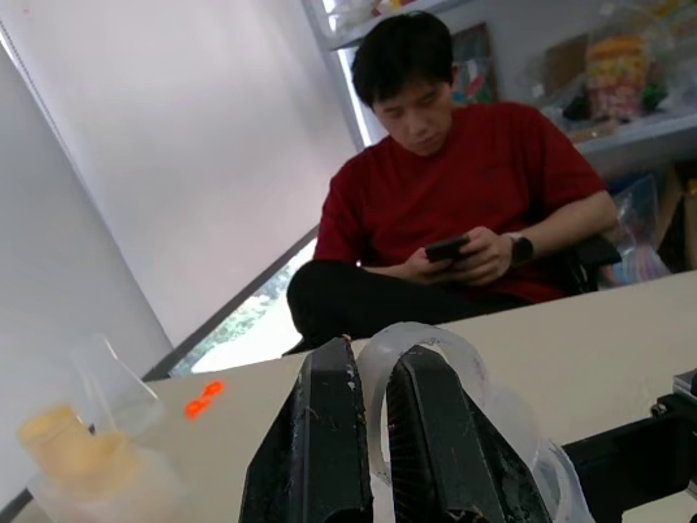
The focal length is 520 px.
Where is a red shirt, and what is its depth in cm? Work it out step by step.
Pixel: (506, 169)
Edge pixels: (322, 214), (574, 147)
Size in pixels = √((574 - 322)² + (214 - 147)²) = 261 px
Physical size ≈ 53.0 cm
Depth = focal length · physical size / size in pixels = 520 · 53.0 / 261 = 105.6 cm
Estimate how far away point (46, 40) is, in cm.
86.6
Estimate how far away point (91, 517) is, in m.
0.408
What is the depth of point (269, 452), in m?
0.071
